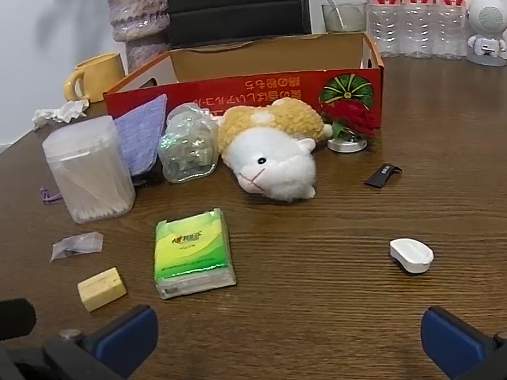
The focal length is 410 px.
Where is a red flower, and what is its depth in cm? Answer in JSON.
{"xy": [348, 111], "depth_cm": 36.8}
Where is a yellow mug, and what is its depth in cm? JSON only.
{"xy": [100, 72], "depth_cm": 66.3}
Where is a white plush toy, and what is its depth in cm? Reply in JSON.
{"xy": [269, 163], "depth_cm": 30.5}
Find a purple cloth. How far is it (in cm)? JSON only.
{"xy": [140, 129], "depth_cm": 38.0}
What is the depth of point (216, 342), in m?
0.221
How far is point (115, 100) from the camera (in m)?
0.438
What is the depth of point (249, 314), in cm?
23.6
